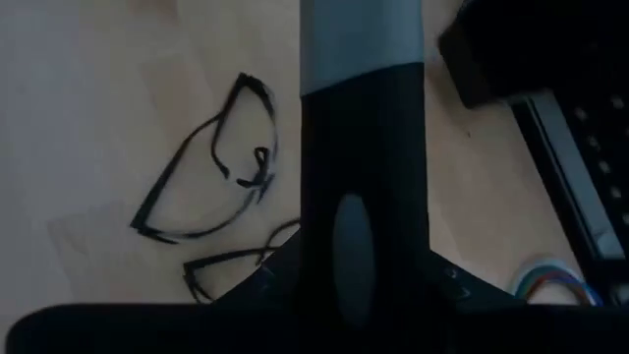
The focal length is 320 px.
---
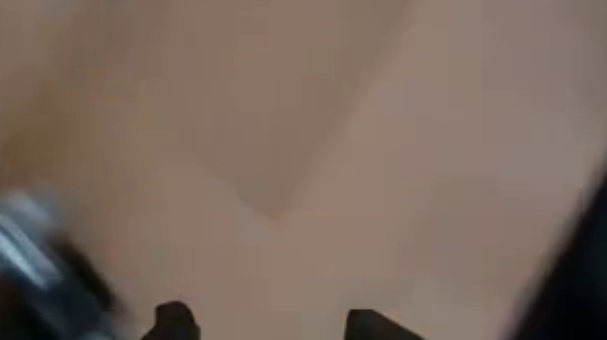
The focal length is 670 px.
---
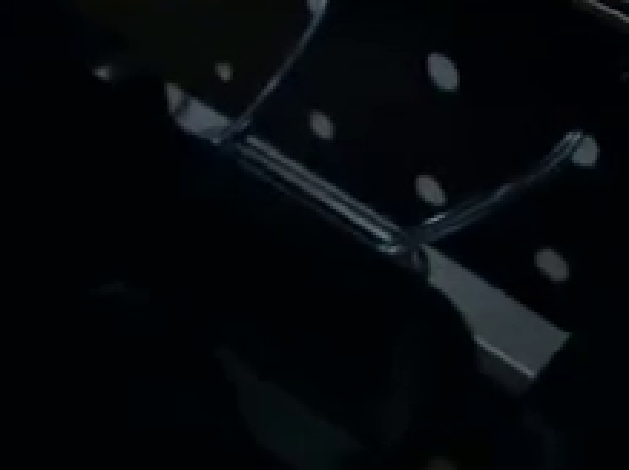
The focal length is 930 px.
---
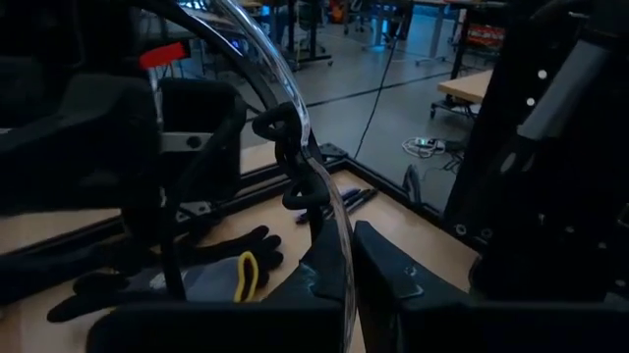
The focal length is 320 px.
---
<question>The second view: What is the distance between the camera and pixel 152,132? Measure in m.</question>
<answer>0.185 m.</answer>
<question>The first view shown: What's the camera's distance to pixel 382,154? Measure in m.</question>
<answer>0.060 m.</answer>
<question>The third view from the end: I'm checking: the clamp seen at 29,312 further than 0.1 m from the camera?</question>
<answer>Yes.</answer>
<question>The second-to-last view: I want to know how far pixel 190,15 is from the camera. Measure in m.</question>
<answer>0.224 m.</answer>
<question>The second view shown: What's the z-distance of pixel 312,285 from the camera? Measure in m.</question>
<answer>0.223 m.</answer>
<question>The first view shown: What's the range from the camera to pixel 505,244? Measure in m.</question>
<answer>0.350 m.</answer>
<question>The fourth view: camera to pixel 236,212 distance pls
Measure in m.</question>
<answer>0.514 m.</answer>
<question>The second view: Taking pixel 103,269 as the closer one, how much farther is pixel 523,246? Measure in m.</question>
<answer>0.095 m.</answer>
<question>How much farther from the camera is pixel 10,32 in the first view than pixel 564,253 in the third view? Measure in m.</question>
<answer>0.032 m.</answer>
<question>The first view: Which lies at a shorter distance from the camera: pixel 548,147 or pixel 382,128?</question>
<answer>Pixel 382,128.</answer>
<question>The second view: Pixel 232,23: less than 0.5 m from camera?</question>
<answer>Yes.</answer>
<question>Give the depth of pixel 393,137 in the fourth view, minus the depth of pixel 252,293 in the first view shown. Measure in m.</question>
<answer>2.515 m.</answer>
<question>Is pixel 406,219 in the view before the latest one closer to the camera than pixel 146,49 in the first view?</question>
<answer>Yes.</answer>
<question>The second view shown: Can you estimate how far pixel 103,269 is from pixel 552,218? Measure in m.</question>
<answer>0.186 m.</answer>
